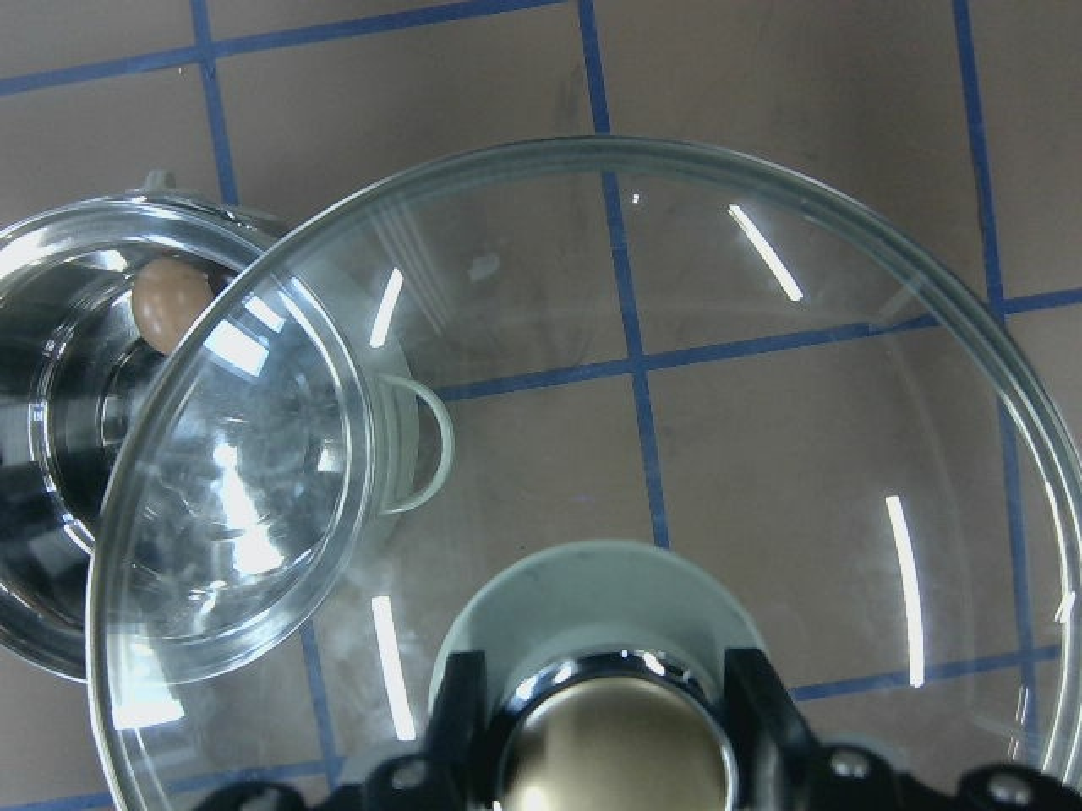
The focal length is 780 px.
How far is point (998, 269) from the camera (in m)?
0.502
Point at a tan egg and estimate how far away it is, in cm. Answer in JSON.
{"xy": [171, 291], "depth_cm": 42.7}
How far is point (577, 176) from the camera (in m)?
0.187
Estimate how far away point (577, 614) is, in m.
0.148
